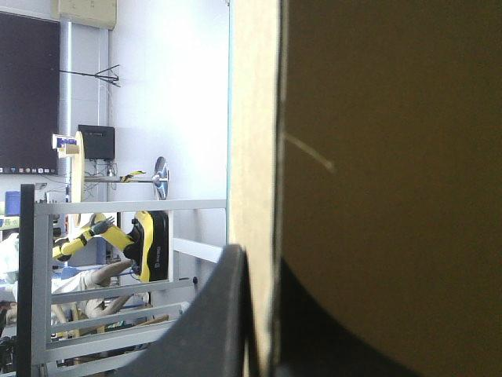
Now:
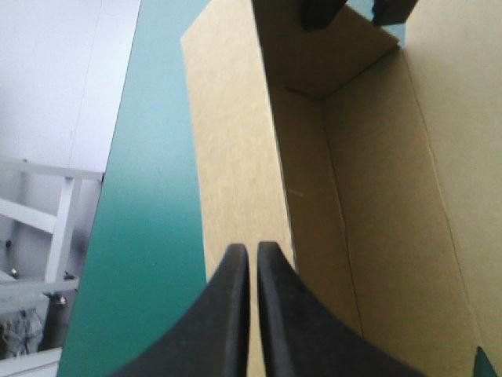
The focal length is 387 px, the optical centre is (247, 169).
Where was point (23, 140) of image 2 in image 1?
[192, 184]
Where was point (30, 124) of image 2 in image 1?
[194, 168]
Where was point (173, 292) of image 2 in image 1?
hidden
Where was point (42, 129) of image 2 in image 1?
[203, 170]
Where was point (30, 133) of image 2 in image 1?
[195, 175]
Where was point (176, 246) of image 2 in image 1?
hidden
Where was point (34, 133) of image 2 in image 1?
[198, 175]
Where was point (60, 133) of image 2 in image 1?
[217, 169]
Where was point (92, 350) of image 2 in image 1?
out of view
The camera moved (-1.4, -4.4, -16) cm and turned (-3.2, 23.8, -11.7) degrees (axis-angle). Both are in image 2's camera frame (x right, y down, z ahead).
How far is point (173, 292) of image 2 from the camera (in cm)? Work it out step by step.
In image 1: hidden, so can't triangulate
Depth ≈ 52.8 cm
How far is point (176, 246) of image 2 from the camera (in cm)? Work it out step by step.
In image 1: hidden, so can't triangulate
Depth ≈ 53.6 cm
